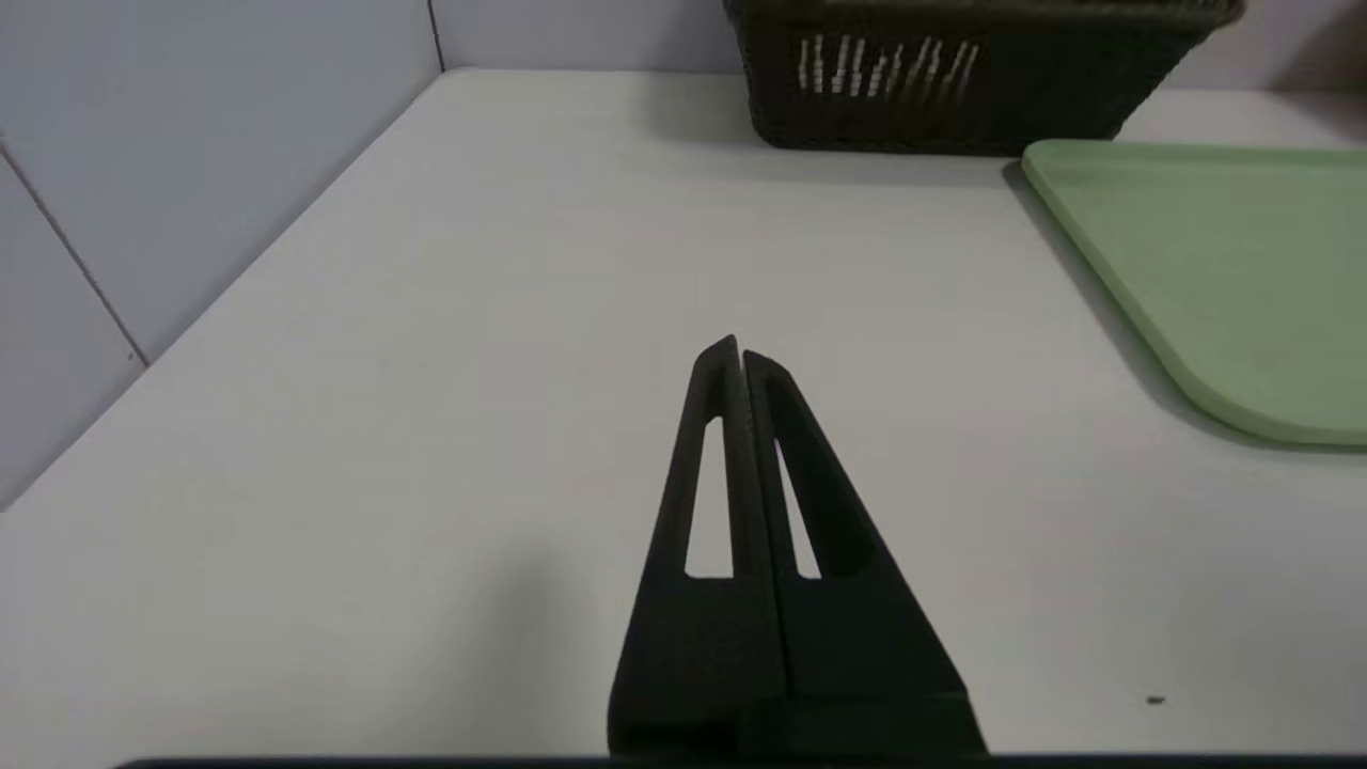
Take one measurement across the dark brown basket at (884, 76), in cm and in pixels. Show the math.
True size ≈ 24.3 cm
Opposite edges: (747, 77), (1164, 77)
Size in pixels = 1164 − 747 = 417 px
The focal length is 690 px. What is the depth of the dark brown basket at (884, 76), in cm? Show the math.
Distance = focal length × true size ÷ size in pixels = 690 × 24.3 ÷ 417 = 40.2 cm
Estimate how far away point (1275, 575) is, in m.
0.213
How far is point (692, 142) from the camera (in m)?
0.470
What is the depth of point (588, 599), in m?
0.206
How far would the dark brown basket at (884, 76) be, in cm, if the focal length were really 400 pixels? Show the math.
Distance = focal length × true size ÷ size in pixels = 400 × 24.3 ÷ 417 = 23.3 cm
